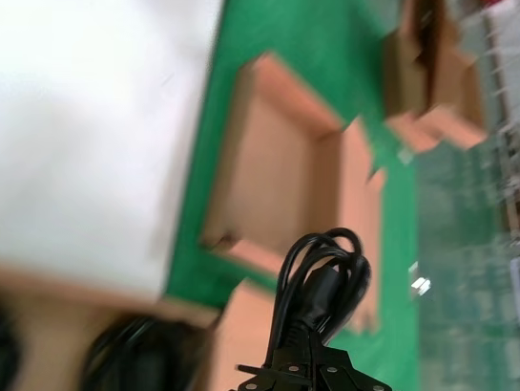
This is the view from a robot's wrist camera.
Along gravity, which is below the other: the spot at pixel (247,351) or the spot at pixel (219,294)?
the spot at pixel (219,294)
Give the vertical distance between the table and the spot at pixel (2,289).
17 millimetres
